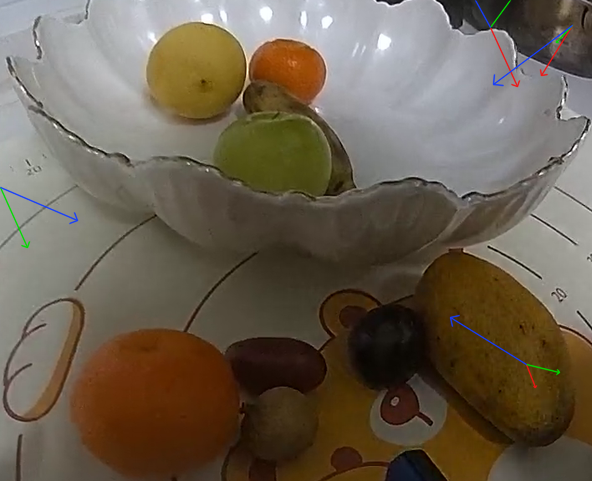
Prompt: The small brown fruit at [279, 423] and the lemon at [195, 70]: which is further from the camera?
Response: the lemon

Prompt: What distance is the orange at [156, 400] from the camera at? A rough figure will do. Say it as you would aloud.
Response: one hundred twenty-two millimetres

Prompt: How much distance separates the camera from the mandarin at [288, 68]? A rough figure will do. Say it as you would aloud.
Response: two hundred eighty-six millimetres

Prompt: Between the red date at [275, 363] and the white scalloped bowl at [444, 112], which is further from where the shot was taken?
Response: the white scalloped bowl

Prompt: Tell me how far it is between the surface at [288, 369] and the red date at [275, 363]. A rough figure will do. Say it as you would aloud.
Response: four millimetres

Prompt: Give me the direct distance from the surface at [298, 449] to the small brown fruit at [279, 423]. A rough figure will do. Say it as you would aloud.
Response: eleven millimetres

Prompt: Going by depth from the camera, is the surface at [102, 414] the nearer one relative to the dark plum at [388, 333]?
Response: yes

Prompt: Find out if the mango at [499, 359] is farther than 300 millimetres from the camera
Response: no

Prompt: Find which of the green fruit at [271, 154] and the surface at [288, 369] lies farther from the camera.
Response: the green fruit at [271, 154]

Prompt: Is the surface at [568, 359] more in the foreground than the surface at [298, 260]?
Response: yes

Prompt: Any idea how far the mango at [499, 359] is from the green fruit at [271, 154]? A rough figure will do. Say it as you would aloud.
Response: one hundred nine millimetres

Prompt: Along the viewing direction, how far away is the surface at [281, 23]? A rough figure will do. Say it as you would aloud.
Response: three hundred forty-three millimetres

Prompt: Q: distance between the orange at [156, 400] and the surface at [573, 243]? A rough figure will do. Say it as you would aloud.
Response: two hundred forty-two millimetres

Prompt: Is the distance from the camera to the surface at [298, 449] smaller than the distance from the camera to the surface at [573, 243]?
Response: yes

